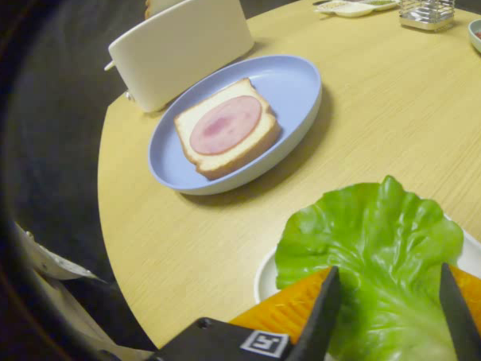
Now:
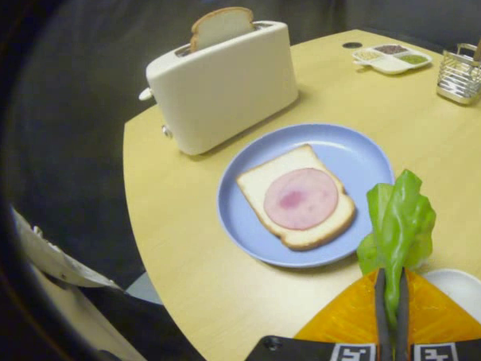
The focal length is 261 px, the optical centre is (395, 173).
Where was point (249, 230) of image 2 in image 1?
[176, 165]
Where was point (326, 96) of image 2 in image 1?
[283, 42]
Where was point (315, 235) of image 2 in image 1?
[228, 157]
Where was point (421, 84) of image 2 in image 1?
[386, 21]
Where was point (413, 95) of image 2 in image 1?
[375, 30]
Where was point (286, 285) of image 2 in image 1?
[201, 220]
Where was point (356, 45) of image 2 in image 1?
[325, 1]
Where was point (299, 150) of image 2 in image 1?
[237, 84]
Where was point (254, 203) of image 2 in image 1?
[183, 138]
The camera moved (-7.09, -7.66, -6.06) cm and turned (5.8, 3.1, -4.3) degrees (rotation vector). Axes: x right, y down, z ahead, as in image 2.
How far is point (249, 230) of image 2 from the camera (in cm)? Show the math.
Same point in image 1: (176, 165)
Lens distortion: too large to triangulate
Estimated depth ≈ 23.8 cm
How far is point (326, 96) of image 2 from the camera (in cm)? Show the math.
Same point in image 1: (283, 42)
Lens distortion: too large to triangulate
Estimated depth ≈ 45.0 cm
